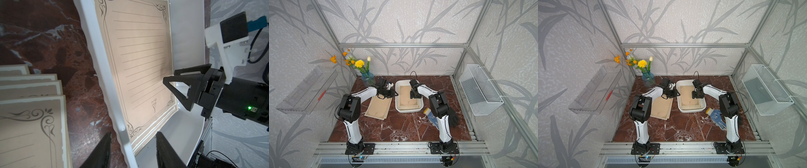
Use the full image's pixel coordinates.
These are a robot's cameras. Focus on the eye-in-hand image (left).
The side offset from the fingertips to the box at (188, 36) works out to 13.1 cm right.
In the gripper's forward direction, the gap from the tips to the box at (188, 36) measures 18.8 cm.
